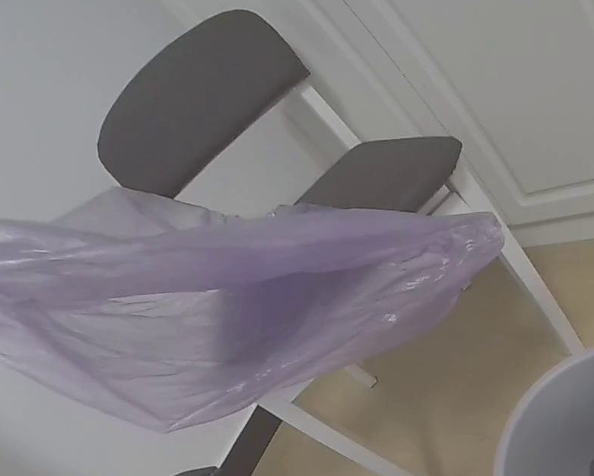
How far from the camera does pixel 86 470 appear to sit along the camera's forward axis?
86.0cm

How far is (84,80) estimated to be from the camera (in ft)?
3.204

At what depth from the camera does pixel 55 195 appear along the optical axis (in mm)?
926

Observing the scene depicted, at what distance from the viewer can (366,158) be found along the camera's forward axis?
0.578 m

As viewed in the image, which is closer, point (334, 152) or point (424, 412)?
point (424, 412)

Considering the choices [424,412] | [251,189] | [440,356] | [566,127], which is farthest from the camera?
[251,189]

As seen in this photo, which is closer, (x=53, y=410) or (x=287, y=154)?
(x=53, y=410)

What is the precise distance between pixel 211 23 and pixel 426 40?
0.379 m

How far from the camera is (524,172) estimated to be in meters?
0.647

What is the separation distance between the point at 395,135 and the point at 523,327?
0.466 meters

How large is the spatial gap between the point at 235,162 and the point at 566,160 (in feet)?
2.845

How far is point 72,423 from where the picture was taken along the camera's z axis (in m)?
0.869

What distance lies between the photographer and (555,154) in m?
0.575

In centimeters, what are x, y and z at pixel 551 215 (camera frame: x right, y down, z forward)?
(49.8, -5.4, 67.3)

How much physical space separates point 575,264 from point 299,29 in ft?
2.350

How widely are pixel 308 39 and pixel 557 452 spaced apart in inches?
30.72

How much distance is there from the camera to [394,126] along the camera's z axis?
0.769m

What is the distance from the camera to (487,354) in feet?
2.242

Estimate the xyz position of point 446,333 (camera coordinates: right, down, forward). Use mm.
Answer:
(331, 214, 824)

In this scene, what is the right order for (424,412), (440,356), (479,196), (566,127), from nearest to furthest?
(479,196), (566,127), (424,412), (440,356)

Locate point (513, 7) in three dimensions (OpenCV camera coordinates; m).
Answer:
(0.280, -0.331, 0.453)

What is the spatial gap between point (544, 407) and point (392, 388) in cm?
54.0

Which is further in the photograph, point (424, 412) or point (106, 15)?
point (106, 15)
